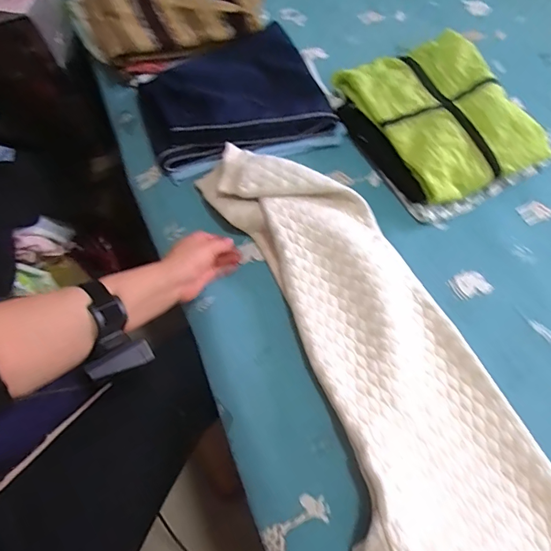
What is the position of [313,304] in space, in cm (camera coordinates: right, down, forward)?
(5.0, 3.8, 55.8)

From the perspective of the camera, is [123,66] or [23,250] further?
[123,66]

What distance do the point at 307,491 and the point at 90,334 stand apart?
0.287 metres

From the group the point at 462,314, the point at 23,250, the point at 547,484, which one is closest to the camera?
the point at 547,484

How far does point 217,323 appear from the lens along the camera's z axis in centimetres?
58.7

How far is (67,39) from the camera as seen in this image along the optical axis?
0.754 m

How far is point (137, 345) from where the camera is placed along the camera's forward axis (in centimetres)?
46.6

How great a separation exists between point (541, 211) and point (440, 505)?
0.463m

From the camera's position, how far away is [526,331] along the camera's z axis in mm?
559

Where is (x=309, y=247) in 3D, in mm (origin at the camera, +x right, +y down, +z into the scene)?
(47, -39, 593)

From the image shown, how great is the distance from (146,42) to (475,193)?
1.952 ft

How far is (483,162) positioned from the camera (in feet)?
2.050

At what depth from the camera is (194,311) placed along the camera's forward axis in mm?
591

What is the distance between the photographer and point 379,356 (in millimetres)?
521

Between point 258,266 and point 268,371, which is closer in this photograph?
point 268,371

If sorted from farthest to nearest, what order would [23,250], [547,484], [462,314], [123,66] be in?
[123,66], [23,250], [462,314], [547,484]

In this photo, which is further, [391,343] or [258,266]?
[258,266]

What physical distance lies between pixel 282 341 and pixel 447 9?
0.803 metres

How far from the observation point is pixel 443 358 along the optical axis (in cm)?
53.1

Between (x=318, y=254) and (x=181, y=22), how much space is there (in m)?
0.507

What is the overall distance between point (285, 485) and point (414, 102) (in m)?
0.588

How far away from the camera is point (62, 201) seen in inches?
29.68

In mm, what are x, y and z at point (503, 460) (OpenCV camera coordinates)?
(249, 201, 468)
